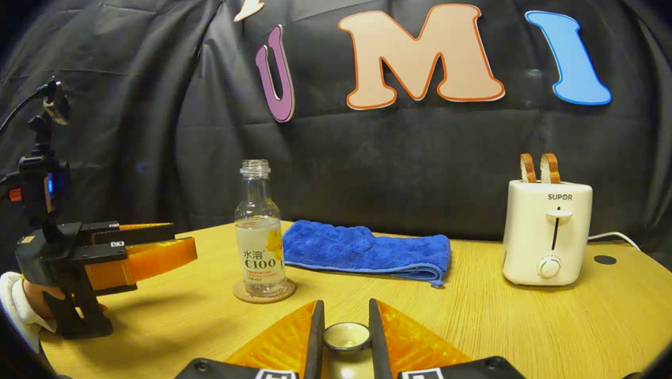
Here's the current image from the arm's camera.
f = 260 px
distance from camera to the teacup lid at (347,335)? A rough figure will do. 11 centimetres.
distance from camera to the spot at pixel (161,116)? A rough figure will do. 87 centimetres.
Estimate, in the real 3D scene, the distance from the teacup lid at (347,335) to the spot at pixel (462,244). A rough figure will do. 53 centimetres.
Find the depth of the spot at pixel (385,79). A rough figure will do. 56 centimetres.
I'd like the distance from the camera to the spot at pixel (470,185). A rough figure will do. 52 centimetres.
